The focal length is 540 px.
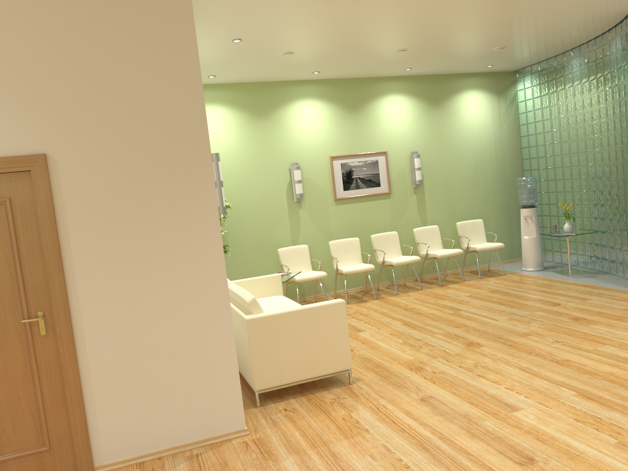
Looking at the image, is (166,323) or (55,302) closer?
(55,302)

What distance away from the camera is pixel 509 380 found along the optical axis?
4.40 metres

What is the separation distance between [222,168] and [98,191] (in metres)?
4.41

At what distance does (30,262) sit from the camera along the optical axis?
3.43 meters

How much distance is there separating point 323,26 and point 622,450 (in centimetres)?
451

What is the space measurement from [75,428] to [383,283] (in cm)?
598

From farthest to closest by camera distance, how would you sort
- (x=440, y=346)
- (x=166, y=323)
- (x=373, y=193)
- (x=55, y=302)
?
(x=373, y=193) → (x=440, y=346) → (x=166, y=323) → (x=55, y=302)

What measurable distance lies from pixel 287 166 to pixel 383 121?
5.83ft

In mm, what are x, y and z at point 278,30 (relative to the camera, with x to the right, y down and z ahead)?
(-366, -2094, 5552)

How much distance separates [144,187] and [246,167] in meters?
4.43

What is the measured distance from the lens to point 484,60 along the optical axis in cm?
829

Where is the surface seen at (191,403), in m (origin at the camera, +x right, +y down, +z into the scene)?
(-0.86, 1.17, 3.81)

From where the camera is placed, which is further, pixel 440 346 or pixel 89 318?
pixel 440 346

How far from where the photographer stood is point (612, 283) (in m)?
7.30

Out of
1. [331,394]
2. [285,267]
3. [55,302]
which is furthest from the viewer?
[285,267]

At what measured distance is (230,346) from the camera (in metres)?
3.88

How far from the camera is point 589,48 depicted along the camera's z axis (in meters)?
7.77

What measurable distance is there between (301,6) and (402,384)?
344cm

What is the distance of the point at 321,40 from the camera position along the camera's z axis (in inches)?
242

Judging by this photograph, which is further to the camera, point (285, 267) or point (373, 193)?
point (373, 193)

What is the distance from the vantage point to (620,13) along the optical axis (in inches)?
253

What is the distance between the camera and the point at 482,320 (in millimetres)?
6230

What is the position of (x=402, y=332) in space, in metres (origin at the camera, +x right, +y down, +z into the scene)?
(0.99, 1.09, 6.12)
